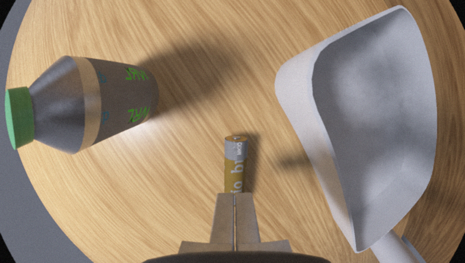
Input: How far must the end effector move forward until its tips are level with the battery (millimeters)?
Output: 33 mm.
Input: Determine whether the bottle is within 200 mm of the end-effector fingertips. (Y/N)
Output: Y.
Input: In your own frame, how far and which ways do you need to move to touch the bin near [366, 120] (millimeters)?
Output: 155 mm right; 55 mm up; 46 mm forward.
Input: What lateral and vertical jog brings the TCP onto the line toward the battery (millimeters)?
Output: 1 mm right; 16 mm up.
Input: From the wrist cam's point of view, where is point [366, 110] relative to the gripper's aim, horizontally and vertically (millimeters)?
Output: 153 mm right; 68 mm up.
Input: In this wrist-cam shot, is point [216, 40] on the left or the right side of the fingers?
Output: Left.
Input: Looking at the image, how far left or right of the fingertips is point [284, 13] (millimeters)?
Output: 49 mm right.
